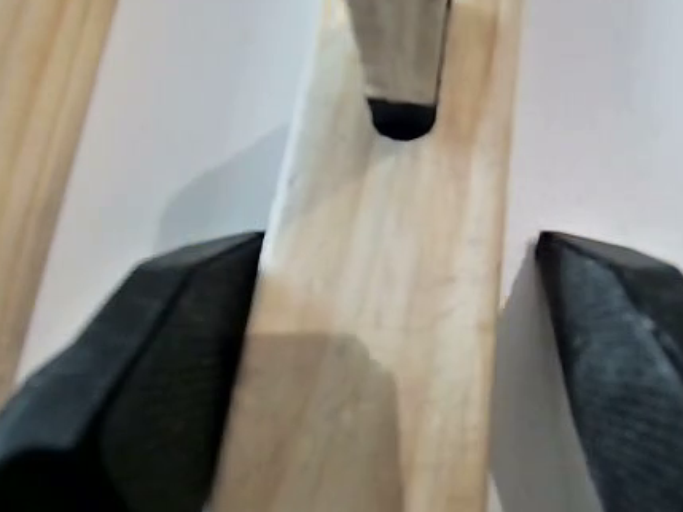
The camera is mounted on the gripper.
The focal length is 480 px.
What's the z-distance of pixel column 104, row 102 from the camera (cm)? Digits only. 11.9
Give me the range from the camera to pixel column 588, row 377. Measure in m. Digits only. 0.077
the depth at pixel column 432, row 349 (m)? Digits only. 0.073
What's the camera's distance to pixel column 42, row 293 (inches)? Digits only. 4.4
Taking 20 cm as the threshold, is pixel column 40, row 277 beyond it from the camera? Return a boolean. false
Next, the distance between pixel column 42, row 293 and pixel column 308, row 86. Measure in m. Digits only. 0.073
